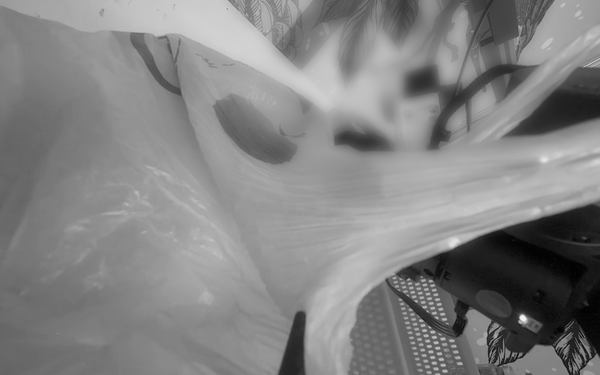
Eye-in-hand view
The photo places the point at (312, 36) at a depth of fifty-seven centimetres.
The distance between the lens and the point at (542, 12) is fifty-eight centimetres.
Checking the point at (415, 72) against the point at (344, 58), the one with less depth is the point at (415, 72).
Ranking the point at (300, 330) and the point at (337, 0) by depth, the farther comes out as the point at (337, 0).
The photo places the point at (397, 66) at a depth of sixty-six centimetres.
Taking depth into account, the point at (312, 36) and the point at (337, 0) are nine centimetres apart.
